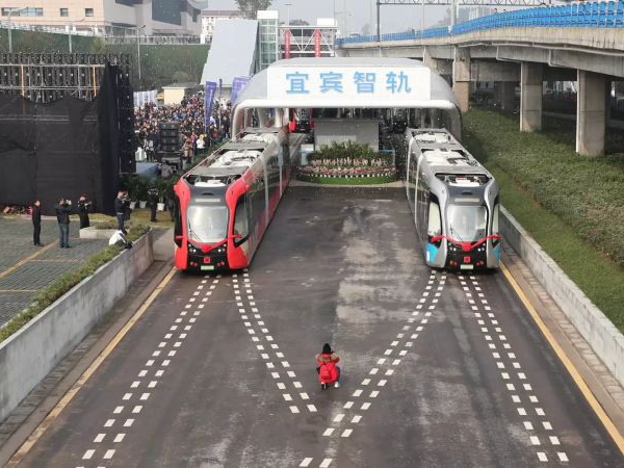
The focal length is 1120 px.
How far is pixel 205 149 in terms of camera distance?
62.7m

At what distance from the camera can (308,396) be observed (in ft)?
76.8

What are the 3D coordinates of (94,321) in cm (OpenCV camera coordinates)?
(-568, 229, 2926)

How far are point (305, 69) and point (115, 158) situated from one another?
14.5 metres

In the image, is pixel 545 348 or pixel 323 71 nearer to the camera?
pixel 545 348

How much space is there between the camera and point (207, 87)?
7088cm

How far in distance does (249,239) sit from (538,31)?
28272 mm

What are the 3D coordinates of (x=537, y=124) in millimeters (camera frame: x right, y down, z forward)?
(13949, -6798, 69014)

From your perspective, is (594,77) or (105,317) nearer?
(105,317)

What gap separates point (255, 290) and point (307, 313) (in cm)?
329

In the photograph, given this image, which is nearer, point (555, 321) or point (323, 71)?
point (555, 321)

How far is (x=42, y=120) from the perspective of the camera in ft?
146

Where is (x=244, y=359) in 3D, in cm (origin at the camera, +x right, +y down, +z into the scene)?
(-157, 293, 2617)

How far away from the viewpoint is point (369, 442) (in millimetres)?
20672

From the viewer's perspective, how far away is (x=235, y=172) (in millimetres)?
36550

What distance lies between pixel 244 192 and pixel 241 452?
52.9 ft

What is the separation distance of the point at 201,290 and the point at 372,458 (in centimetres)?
1443

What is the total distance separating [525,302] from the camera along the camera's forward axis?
31648 mm

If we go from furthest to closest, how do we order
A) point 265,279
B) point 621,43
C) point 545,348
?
point 621,43 > point 265,279 > point 545,348

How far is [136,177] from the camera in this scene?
47.0 m

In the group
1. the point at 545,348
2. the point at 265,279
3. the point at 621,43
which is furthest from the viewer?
the point at 621,43

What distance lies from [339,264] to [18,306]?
11.2 m

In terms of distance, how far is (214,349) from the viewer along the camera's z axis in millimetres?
27030
